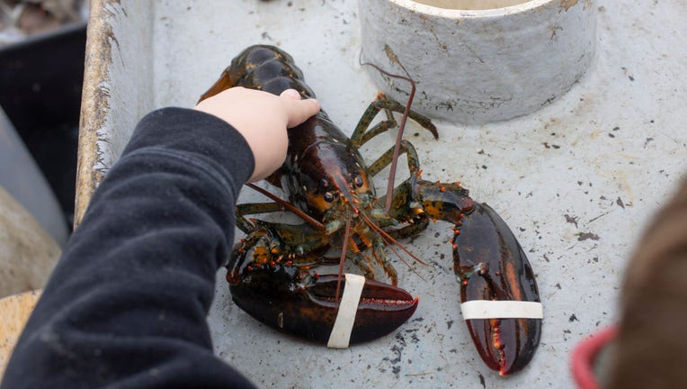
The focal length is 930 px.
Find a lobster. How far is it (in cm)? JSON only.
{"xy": [365, 231], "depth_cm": 78.2}
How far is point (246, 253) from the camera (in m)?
0.740
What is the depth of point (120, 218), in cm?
55.6
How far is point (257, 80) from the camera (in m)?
0.905
